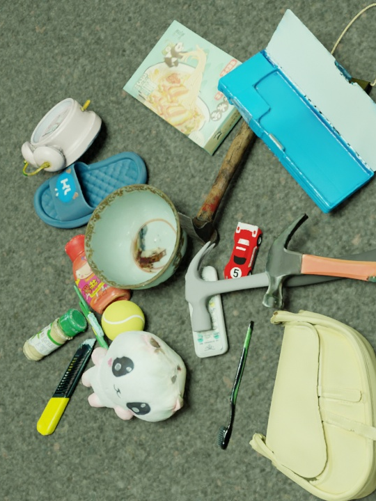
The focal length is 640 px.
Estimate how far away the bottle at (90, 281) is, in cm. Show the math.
Endpoints: (76, 235), (129, 299)
True size ≈ 13.4 cm
Size in pixels = sqrt((129 - 76)^2 + (299 - 235)^2) = 83 px
Depth = focal length * true size / size in pixels = 640 * 13.4 / 83 = 103.3 cm
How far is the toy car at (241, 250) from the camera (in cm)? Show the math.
Endpoints: (251, 224), (236, 278)
True size ≈ 8.3 cm
Size in pixels = sqrt((251 - 236)^2 + (278 - 224)^2) = 56 px
Depth = focal length * true size / size in pixels = 640 * 8.3 / 56 = 94.9 cm
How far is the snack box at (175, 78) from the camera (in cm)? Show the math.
Endpoints: (149, 52), (239, 120)
True size ≈ 18.1 cm
Size in pixels = sqrt((239 - 149)^2 + (120 - 52)^2) = 113 px
Depth = focal length * true size / size in pixels = 640 * 18.1 / 113 = 102.5 cm
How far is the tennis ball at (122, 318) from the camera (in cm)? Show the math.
Endpoints: (101, 325), (142, 311)
True size ≈ 6.8 cm
Size in pixels = sqrt((142 - 101)^2 + (325 - 311)^2) = 43 px
Depth = focal length * true size / size in pixels = 640 * 6.8 / 43 = 101.2 cm
